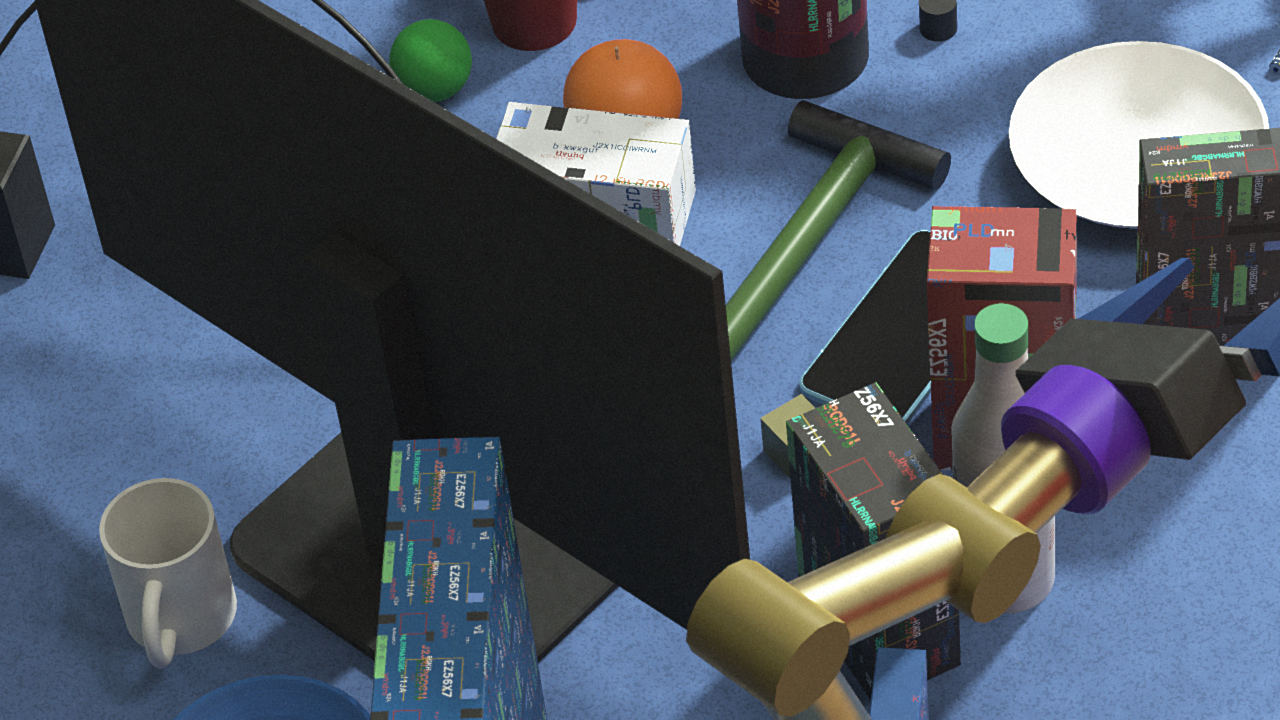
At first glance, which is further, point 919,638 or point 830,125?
point 830,125

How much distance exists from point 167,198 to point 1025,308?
0.520 m

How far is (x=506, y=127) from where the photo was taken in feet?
8.359

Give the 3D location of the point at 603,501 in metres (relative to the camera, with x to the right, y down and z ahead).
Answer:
(-0.021, 0.080, 2.189)

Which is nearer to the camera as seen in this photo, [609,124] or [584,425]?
[584,425]

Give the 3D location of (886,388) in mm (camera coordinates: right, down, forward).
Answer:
(156, 18, 2452)

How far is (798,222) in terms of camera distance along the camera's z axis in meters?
2.529

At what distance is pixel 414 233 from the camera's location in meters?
2.141

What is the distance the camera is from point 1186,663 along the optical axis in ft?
7.553

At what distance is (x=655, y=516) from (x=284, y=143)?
11.70 inches

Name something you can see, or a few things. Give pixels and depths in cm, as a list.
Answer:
- monitor [411, 306]: 220.1 cm
- bowl [1108, 115]: 259.9 cm

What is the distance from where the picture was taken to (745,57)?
8.687 feet

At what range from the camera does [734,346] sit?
97.35 inches

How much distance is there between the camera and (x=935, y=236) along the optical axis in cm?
230.6

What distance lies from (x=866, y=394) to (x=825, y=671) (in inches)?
16.79

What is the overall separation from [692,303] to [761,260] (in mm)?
539

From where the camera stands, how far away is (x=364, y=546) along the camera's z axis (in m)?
2.399

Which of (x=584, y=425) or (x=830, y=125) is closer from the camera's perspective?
(x=584, y=425)
